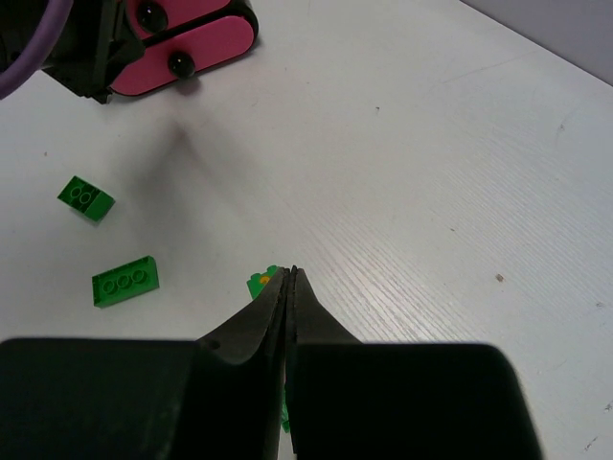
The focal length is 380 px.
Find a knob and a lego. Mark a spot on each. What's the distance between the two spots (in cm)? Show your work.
Knob: pixel (182, 66), depth ~ 42.1 cm
Lego: pixel (130, 280), depth ~ 36.8 cm
Difference across the image ~ 23.7 cm
Depth difference = 42.1 - 36.8 = 5.3 cm
Distance = sqrt(difference across the image**2 + depth difference**2) = sqrt(23.7**2 + 5.3**2) = 24.3 cm
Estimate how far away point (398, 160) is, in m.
0.368
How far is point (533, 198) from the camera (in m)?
0.330
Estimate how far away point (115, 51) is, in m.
0.297
